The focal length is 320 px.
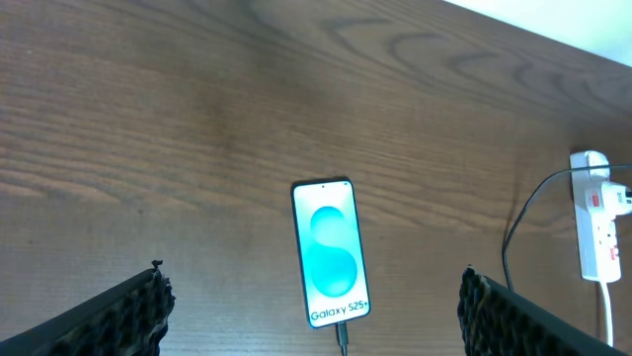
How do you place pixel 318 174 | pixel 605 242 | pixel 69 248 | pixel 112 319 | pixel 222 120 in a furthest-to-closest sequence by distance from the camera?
pixel 605 242, pixel 318 174, pixel 222 120, pixel 69 248, pixel 112 319

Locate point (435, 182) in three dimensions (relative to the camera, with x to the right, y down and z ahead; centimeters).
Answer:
(15.9, 0.6, 43.6)

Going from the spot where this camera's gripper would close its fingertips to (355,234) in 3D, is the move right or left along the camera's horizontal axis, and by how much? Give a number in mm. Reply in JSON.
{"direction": "right", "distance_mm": 44}

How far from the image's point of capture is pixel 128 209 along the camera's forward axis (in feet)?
1.014

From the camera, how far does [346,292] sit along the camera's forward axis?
0.361 m

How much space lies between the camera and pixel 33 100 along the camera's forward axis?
0.297 metres

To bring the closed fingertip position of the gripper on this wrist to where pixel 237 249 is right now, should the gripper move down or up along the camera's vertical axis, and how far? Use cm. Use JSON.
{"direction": "down", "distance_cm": 4.1}

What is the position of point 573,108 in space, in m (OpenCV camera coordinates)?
(0.449, -0.123, 0.560)

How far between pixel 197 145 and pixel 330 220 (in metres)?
0.167

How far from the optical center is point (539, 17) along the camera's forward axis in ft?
1.707

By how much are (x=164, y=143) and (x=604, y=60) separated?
793 millimetres

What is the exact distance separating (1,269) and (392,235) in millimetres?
385

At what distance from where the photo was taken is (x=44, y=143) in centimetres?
29.5

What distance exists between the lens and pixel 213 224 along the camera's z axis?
0.333m

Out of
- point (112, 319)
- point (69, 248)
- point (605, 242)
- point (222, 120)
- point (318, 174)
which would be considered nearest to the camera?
point (112, 319)

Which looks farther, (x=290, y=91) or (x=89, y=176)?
(x=290, y=91)

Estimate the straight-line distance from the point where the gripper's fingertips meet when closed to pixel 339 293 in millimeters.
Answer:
280

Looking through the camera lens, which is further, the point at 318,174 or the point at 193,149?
the point at 318,174

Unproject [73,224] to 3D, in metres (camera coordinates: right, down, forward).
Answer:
(-0.226, 0.043, 0.292)

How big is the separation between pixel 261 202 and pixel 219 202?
0.044 meters

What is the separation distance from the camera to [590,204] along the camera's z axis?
488mm

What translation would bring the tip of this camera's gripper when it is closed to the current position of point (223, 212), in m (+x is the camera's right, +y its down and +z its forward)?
(-0.099, 0.002, 0.243)

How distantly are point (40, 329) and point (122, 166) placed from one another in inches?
11.45

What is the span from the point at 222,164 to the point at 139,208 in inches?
3.56

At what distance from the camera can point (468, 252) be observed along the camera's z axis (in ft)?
1.428

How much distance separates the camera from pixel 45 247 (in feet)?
0.928

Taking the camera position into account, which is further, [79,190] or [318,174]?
[318,174]
